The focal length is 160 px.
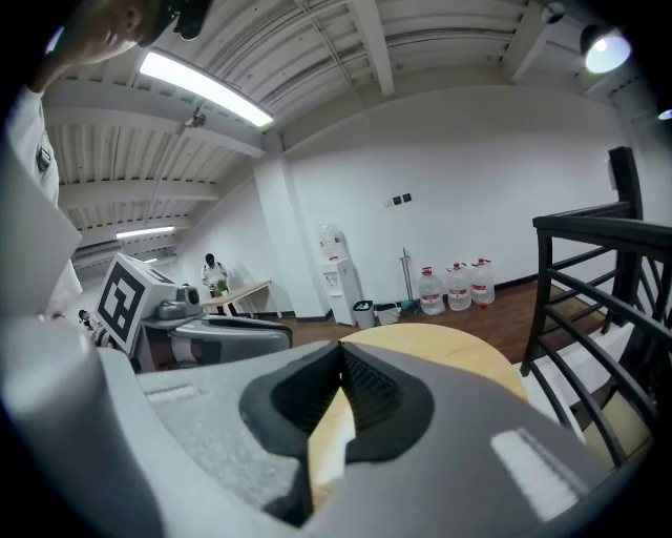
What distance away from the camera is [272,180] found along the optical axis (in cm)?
197.1

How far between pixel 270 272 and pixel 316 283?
99.7cm

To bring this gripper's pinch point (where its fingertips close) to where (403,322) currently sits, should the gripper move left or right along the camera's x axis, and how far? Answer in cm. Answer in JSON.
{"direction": "right", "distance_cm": 72.5}

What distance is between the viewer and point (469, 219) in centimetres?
147.6

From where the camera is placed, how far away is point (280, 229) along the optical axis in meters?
2.096

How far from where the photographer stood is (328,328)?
204.3cm

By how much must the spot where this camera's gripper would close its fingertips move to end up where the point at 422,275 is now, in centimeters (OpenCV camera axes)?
(93.2, 1.9, 158.6)

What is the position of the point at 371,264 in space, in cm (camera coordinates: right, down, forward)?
(37.5, -6.5, 196.8)

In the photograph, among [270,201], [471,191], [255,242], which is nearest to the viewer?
[471,191]

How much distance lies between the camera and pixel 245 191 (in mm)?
2383

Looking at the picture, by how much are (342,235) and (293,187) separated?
100.2 cm

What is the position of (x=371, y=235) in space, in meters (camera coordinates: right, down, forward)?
(0.363, -0.409, 1.891)

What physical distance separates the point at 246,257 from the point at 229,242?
573 millimetres

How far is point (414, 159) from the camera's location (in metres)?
1.518

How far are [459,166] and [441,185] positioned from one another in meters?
0.332

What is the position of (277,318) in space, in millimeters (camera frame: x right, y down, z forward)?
(-1160, 902, 2713)

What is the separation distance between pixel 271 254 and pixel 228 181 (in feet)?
5.877

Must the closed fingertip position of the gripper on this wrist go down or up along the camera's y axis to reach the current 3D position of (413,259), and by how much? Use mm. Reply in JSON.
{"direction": "up", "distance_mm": 177}

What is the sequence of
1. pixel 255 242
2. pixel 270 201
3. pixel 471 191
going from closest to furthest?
pixel 471 191, pixel 270 201, pixel 255 242

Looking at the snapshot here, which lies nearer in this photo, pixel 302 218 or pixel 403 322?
pixel 403 322

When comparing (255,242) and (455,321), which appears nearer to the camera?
(455,321)

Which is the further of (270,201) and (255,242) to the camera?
(255,242)

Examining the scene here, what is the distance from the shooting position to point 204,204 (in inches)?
112.77

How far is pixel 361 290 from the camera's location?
2.084m

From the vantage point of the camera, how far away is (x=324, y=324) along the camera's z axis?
216.3 cm

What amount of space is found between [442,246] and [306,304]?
194.1cm

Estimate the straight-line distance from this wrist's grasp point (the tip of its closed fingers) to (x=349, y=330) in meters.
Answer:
1.913
